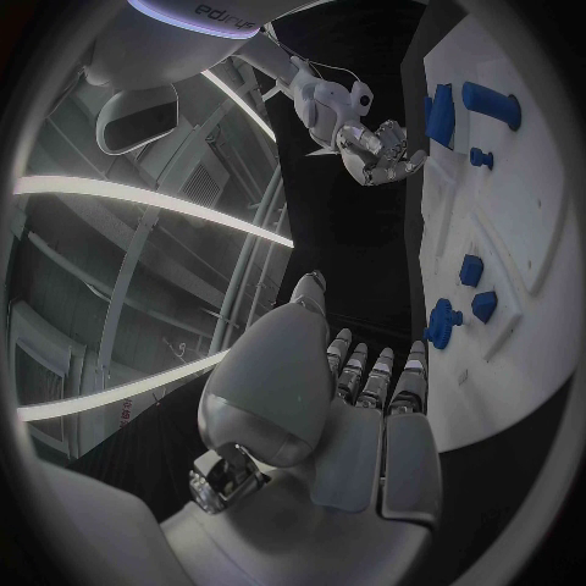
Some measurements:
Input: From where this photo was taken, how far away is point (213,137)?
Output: 177.3 cm, roughly.
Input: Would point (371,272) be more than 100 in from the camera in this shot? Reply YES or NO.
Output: NO
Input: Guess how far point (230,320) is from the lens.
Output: Around 230.1 cm.
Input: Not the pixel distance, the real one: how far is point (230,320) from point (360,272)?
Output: roughly 183.6 cm
